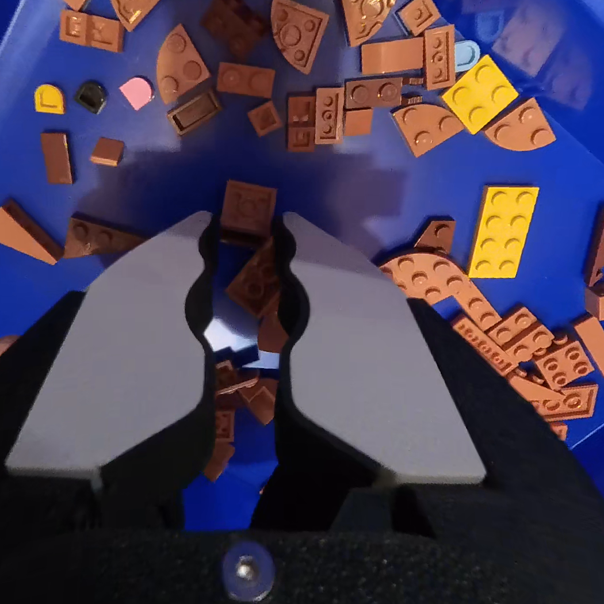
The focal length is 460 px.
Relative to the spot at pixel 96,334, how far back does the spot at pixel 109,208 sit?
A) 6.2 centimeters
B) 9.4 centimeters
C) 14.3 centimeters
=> A)
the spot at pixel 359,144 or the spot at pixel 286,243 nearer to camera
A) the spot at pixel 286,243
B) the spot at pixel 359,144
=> A)
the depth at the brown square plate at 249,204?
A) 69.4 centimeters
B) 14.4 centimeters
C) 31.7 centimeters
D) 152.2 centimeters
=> B)
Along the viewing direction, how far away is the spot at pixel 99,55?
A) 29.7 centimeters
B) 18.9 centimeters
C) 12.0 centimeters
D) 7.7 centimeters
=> C)
